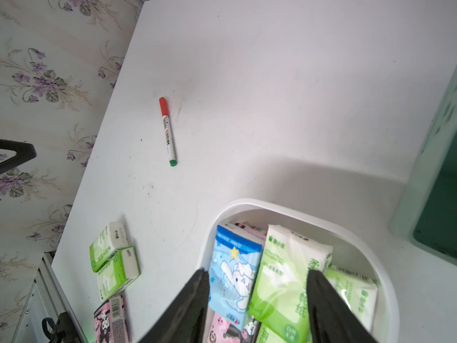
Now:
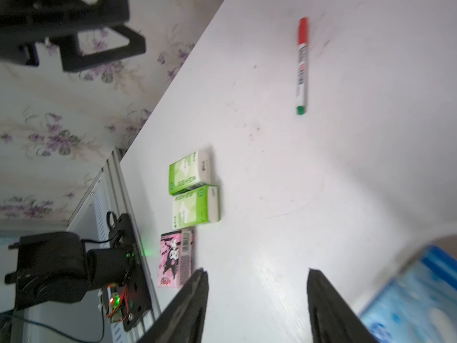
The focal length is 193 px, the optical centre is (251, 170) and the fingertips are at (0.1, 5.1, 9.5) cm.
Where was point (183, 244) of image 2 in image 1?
[113, 310]
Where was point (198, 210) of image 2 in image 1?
[116, 273]
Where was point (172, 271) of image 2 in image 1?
[106, 340]
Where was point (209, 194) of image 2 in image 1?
[124, 256]
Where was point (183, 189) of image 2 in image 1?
[104, 262]
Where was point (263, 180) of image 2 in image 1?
[162, 225]
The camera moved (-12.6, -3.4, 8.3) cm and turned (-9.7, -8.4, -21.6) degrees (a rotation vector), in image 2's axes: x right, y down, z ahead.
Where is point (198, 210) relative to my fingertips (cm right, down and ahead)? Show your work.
In image 1: (116, 273)
Lens distortion: small
Corrected for the turn = (116, 273) rotated by (9.7, 8.4, 21.6) degrees = (141, 185)
Shift in x = 141 - 198 = -57 px
Pixels from centre = 141 - 251 = -110 px
Depth = (focal length × move right - pixels from centre × move ahead) / shift = (193 × (-12.6) - (-110) × 8.3) / (-57) = (-2431.8 - (-913)) / (-57) = -1518.8 / (-57) = 26.6 cm
Right of the camera ≈ -7.4 cm
Down from the camera ≈ 5.1 cm
Offset = (right, down, depth) - fingertips = (-7.4, 5.1, 26.6) - (0.1, 5.1, 9.5) = (-7.5, 0.0, 17.1) cm
Between the fingers? no
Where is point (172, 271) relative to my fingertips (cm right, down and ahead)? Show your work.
In image 1: (106, 340)
Lens distortion: small
Corrected for the turn = (106, 340) rotated by (9.7, 8.4, 21.6) degrees = (121, 231)
Shift in x = 121 - 172 = -51 px
Pixels from centre = 121 - 251 = -130 px
Depth = (focal length × move right - pixels from centre × move ahead) / shift = (193 × (-12.6) - (-130) × 8.3) / (-51) = (-2431.8 - (-1079)) / (-51) = -1352.8 / (-51) = 26.5 cm
Right of the camera ≈ -10.9 cm
Down from the camera ≈ 12.9 cm
Offset = (right, down, depth) - fingertips = (-10.9, 12.9, 26.5) - (0.1, 5.1, 9.5) = (-11.0, 7.8, 17.0) cm
Between the fingers? no
